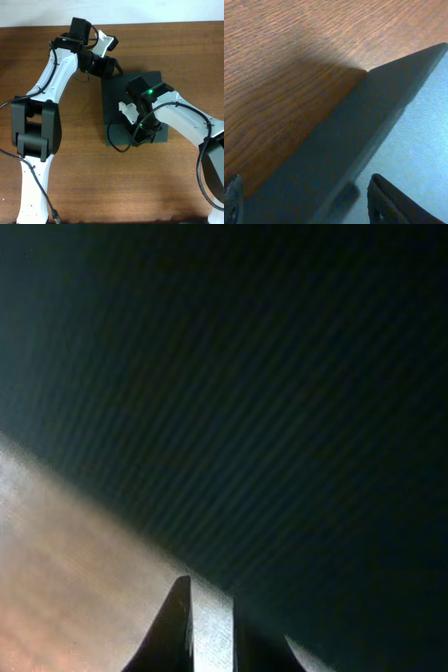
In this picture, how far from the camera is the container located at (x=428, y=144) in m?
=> 0.134 m
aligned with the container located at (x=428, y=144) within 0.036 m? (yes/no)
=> no
